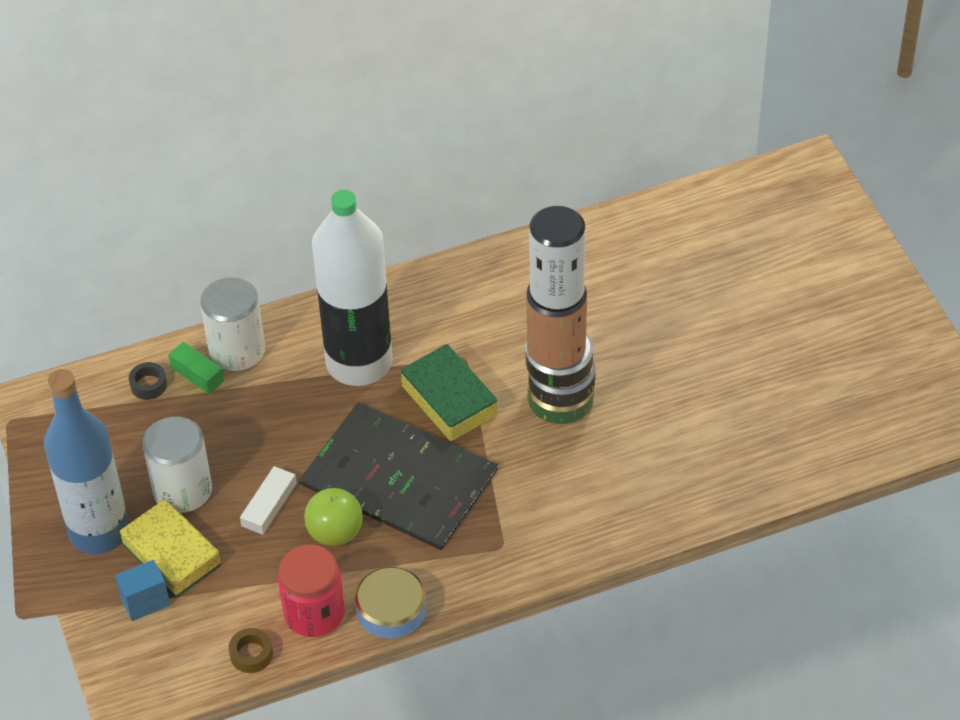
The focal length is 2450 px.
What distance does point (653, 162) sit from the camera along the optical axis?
3.70m

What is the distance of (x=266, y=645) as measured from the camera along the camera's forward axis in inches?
114.66

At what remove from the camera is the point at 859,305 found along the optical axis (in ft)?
10.64

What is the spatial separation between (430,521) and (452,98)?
27.33 inches

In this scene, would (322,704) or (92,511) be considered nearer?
(92,511)

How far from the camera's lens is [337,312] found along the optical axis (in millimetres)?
3067

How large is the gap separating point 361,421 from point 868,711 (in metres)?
1.09

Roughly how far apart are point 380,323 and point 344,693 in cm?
91.3

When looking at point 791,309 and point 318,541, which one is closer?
point 318,541

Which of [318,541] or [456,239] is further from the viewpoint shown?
[456,239]

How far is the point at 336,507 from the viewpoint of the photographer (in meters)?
2.98

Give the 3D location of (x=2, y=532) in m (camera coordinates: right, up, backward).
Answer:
(-0.783, -0.283, -4.021)

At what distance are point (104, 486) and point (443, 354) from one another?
1.608 feet

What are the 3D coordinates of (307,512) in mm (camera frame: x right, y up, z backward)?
(-211, -186, -2993)

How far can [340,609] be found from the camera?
2.93 m

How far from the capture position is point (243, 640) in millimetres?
2926

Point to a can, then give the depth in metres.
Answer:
(177, 463), 2.974 metres

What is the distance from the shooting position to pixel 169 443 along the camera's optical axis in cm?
298.9
